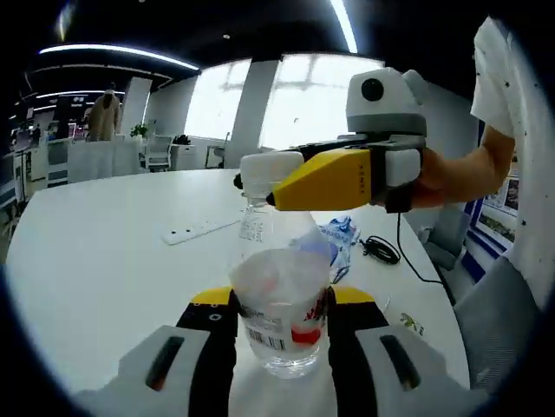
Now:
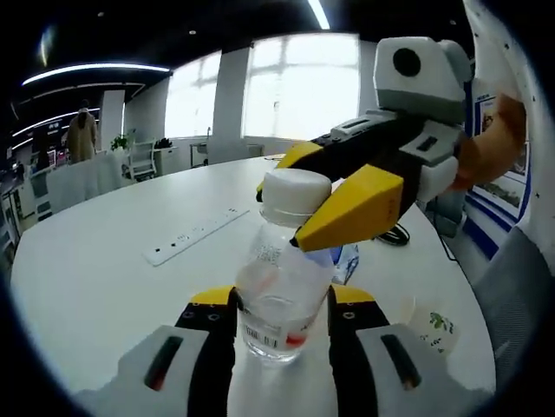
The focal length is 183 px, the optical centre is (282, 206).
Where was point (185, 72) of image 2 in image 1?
[213, 74]
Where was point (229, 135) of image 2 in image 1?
[247, 143]
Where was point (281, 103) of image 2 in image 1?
[301, 120]
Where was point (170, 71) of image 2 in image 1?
[199, 70]
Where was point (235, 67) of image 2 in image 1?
[262, 77]
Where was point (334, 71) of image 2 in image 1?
hidden
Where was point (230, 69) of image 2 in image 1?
[257, 78]
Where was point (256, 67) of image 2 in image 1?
[282, 80]
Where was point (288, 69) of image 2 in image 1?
[312, 87]
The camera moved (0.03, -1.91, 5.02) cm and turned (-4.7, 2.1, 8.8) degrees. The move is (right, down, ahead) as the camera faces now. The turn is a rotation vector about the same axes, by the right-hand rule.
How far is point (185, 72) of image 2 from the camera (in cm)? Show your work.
Match in image 1: (213, 74)
Lens distortion: too large to triangulate
Depth ≈ 283.9 cm
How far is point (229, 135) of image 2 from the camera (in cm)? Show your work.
Match in image 1: (247, 143)
Lens distortion: too large to triangulate
Depth ≈ 281.8 cm
